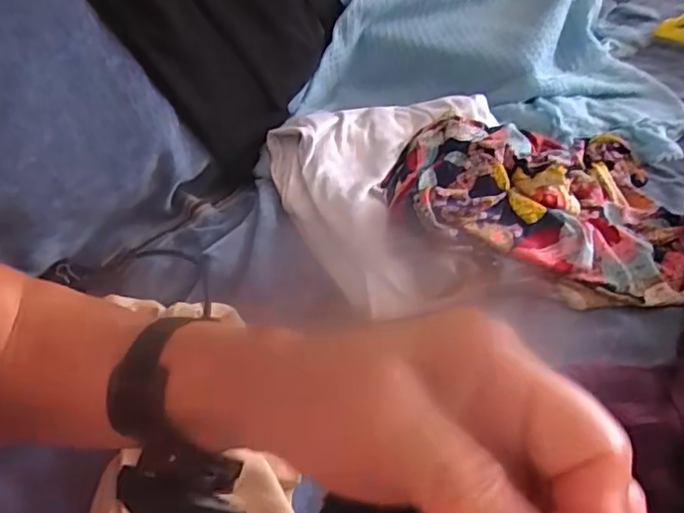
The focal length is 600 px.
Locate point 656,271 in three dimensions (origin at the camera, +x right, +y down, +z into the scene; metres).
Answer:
(0.241, 0.012, 0.467)

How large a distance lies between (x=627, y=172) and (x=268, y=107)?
1.116 ft

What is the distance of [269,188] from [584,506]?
42.9cm

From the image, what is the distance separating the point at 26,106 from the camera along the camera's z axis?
1.481 feet

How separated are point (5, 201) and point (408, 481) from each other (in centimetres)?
41.3

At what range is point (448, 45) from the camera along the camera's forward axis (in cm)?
65.2

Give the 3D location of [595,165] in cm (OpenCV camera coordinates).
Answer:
(23.3, -8.4, 56.0)

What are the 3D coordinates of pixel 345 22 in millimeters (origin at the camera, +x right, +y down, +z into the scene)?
(3, -255, 651)

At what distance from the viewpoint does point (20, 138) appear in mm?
452

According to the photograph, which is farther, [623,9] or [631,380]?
[623,9]

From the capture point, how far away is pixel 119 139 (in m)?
0.483

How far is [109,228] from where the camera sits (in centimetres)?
52.3

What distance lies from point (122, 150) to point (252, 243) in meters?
0.130

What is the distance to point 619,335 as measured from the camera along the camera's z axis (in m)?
0.438

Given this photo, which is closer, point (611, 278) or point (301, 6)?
point (611, 278)

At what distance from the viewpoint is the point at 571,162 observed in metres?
0.551

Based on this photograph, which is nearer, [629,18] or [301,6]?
[301,6]

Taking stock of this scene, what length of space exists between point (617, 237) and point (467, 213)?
0.418 ft

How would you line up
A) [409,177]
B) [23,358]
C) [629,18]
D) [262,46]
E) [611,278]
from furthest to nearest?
[629,18]
[262,46]
[409,177]
[611,278]
[23,358]

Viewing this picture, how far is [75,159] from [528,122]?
0.430 m

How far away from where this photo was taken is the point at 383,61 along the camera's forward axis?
26.48 inches

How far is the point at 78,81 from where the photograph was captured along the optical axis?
0.471 meters

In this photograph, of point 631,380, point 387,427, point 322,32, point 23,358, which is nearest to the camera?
point 387,427
